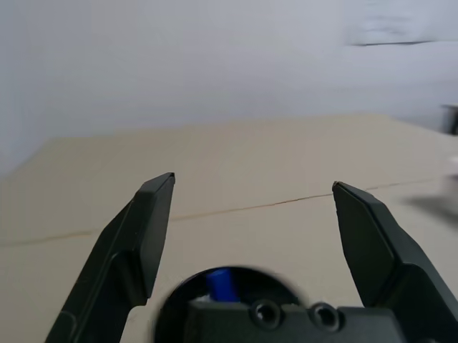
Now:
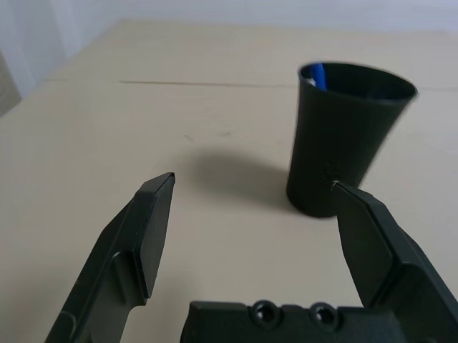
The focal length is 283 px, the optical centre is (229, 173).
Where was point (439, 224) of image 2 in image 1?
out of view
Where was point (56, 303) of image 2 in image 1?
out of view
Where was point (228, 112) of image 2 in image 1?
hidden
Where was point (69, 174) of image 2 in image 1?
out of view
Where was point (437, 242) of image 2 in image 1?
out of view
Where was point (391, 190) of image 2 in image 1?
out of view
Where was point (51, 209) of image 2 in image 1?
out of view
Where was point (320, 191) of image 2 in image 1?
out of view
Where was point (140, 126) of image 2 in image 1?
[16, 326]
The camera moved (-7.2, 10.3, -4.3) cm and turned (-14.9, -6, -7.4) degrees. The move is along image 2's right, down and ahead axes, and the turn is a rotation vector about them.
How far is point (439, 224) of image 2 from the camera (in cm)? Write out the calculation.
Match in image 1: out of view, so can't triangulate
Depth by eye ≈ 23.6 cm
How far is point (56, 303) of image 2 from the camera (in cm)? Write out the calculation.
Match in image 1: out of view, so can't triangulate
Depth by eye ≈ 18.7 cm
